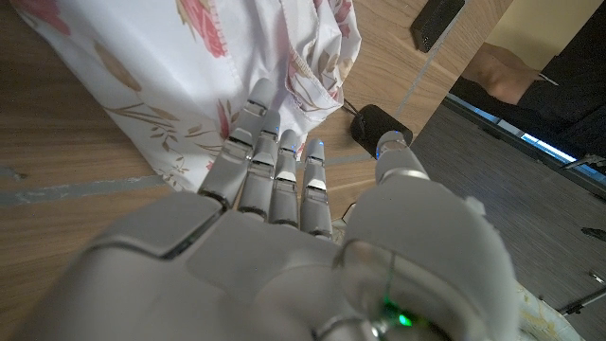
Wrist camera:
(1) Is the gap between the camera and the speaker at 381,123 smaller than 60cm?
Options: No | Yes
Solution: Yes
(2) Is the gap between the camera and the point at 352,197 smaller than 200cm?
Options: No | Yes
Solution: Yes
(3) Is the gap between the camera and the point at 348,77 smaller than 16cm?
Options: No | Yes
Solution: No
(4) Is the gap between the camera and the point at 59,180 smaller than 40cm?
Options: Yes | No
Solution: Yes
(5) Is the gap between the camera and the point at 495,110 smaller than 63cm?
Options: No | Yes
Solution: No
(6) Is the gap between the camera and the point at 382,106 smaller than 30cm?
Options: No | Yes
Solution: No
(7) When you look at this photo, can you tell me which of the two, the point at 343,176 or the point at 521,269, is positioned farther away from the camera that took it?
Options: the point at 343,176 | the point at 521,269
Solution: the point at 521,269
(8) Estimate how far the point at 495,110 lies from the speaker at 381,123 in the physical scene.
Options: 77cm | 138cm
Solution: 138cm
